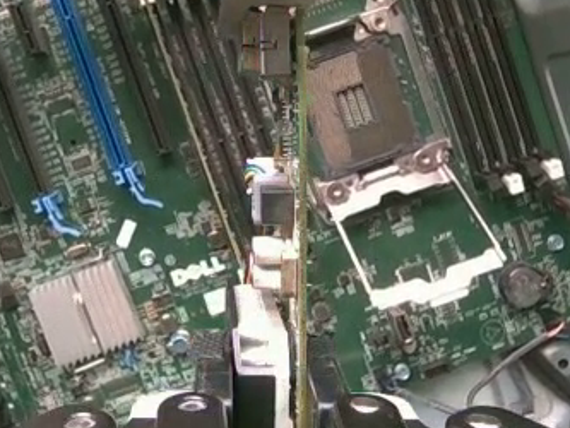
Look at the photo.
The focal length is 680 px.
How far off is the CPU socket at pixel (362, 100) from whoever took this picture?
330mm
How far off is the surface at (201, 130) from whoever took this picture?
321mm
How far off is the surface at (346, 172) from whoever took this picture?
333mm
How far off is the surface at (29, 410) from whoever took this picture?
333mm
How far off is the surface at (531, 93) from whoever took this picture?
341mm
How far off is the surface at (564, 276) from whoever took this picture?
358mm
